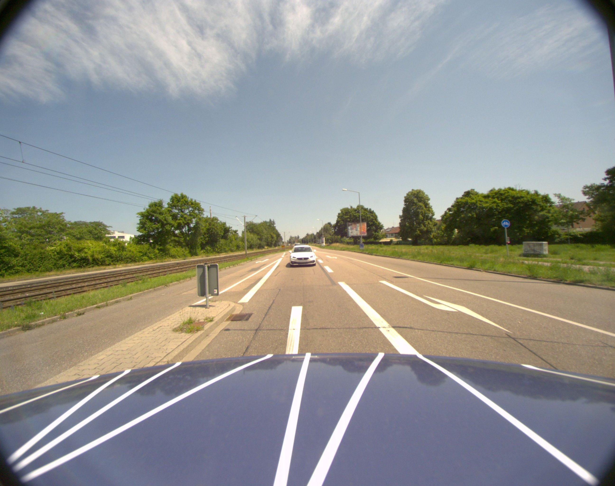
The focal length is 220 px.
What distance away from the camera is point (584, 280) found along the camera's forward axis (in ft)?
25.1

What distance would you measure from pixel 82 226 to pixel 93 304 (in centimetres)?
9509

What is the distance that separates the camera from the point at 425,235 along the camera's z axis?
53.9m

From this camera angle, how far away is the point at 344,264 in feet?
53.6

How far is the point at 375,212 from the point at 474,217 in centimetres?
4136

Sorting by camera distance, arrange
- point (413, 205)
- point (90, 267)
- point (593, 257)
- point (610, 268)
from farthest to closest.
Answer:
point (413, 205), point (90, 267), point (593, 257), point (610, 268)

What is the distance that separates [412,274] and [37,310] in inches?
531

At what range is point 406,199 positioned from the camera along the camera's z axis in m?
57.3

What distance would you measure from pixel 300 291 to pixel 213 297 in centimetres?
324

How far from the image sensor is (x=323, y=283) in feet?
29.0

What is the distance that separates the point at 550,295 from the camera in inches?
249

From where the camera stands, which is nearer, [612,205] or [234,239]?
[612,205]

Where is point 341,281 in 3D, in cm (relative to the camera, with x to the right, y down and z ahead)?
(142, 155, 935)

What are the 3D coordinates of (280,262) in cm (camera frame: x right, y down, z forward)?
(-262, 160, 2019)

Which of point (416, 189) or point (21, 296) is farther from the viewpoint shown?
point (416, 189)

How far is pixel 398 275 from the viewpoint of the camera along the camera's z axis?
1063cm

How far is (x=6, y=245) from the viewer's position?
15.9 metres

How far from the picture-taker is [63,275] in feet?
61.2

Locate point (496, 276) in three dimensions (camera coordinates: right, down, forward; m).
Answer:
(8.43, 1.38, 9.72)

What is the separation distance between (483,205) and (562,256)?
924 inches

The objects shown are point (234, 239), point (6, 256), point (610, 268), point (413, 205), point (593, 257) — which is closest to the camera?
point (610, 268)

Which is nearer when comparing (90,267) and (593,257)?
(593,257)

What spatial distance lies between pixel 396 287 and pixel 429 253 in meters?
15.7
